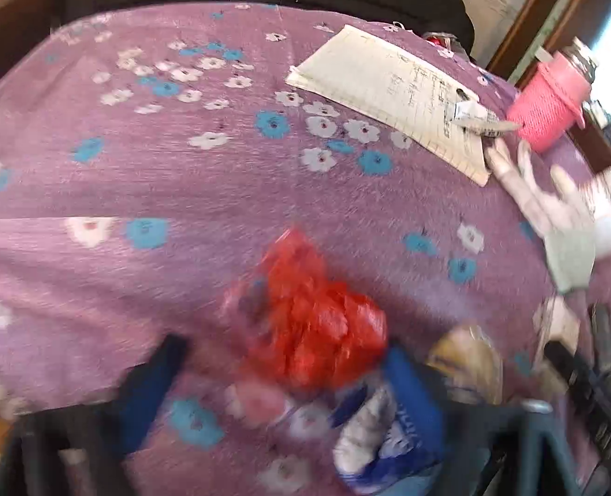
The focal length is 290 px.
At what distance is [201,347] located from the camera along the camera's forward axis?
4.37 inches

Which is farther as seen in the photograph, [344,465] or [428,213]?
[428,213]

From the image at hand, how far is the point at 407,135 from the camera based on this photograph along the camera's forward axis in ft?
0.687

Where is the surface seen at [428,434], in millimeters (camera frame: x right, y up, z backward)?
(37, -53, -64)

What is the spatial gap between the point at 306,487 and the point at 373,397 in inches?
2.13

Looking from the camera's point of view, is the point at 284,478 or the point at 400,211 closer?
the point at 284,478

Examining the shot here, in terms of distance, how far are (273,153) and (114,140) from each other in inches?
4.34

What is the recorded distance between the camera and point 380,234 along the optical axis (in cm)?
16.0

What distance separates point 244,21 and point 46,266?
330mm

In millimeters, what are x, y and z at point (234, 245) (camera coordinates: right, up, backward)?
(-34, 1, -134)

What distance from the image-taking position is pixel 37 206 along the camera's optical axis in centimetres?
11.6

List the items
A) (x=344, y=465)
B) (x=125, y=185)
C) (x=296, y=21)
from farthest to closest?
(x=296, y=21) → (x=125, y=185) → (x=344, y=465)

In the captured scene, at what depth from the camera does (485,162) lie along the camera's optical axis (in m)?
0.227

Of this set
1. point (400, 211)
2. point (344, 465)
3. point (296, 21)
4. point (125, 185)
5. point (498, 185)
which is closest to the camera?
point (344, 465)

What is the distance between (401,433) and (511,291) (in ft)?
0.477

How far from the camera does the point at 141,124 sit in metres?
0.161

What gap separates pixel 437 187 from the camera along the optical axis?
0.191 metres

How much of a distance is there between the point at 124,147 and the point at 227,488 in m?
0.200

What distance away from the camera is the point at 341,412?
4.38 inches

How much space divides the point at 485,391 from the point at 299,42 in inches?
13.15

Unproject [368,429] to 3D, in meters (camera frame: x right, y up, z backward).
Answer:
(0.026, -0.070, -0.094)

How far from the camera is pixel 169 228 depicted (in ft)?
0.412

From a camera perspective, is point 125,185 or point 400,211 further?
point 400,211
